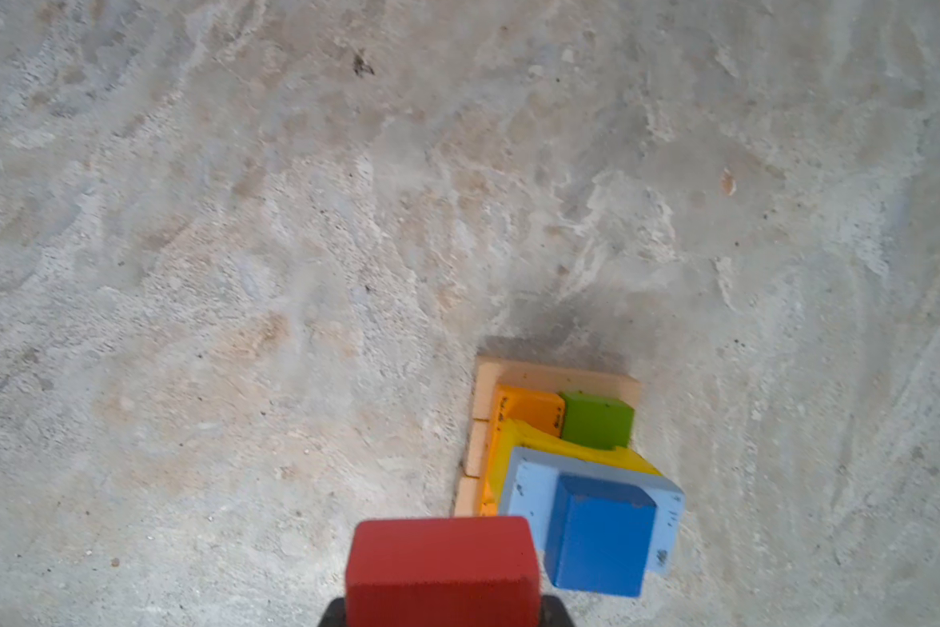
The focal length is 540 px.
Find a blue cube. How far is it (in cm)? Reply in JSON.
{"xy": [600, 513], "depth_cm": 16.8}
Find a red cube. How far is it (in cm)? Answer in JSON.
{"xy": [440, 577], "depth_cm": 8.1}
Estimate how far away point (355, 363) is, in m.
0.248
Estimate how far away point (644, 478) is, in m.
0.193
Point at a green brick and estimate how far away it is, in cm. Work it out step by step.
Pixel: (595, 423)
Opposite edges: (563, 416), (632, 427)
Size in pixels = √((632 − 563)² + (427 − 416)²) = 70 px
Physical size ≈ 3.0 cm
Depth = focal length × physical size / size in pixels = 540 × 3.0 / 70 = 23.1 cm
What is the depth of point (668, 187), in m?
0.252
